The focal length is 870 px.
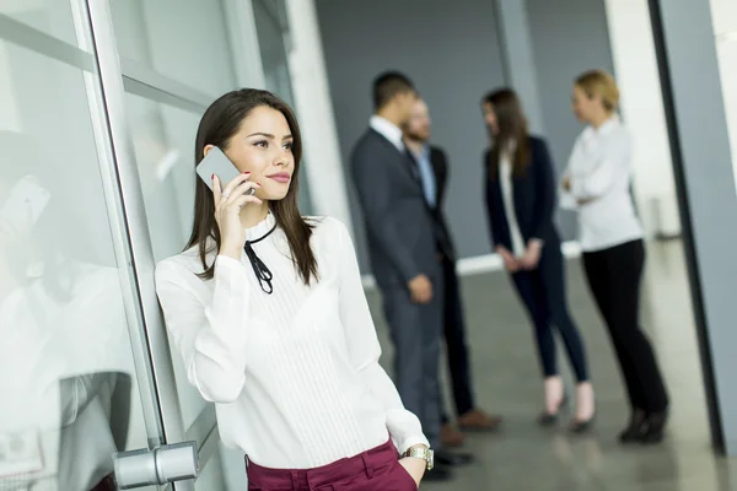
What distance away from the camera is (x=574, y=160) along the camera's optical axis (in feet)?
15.9

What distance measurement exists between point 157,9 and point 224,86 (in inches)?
30.8

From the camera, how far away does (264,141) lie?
1737mm

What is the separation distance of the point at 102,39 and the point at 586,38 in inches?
442

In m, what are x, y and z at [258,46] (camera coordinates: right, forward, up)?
(-0.47, 3.75, 0.86)

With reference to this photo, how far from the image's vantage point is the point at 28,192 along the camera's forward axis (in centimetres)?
128

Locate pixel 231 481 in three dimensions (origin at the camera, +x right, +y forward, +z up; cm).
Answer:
(-38, 241, -65)

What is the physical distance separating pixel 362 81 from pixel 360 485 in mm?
10640

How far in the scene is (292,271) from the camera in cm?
177

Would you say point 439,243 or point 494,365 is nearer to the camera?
point 439,243

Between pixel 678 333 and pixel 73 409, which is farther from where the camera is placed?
pixel 678 333

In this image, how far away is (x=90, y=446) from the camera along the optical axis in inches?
56.7

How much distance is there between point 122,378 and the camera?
1.60 m

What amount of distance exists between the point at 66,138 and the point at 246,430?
2.18 feet

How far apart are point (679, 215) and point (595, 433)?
138 cm

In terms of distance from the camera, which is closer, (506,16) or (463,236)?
(506,16)

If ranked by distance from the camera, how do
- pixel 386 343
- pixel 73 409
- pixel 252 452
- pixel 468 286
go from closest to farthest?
pixel 73 409, pixel 252 452, pixel 386 343, pixel 468 286

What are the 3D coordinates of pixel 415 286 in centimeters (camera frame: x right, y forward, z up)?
(24, 436, -21)

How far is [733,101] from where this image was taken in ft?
13.1

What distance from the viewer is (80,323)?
1.44 metres

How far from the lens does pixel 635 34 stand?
38.6 feet

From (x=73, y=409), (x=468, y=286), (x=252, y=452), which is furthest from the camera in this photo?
(x=468, y=286)

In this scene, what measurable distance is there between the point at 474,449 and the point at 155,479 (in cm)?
358
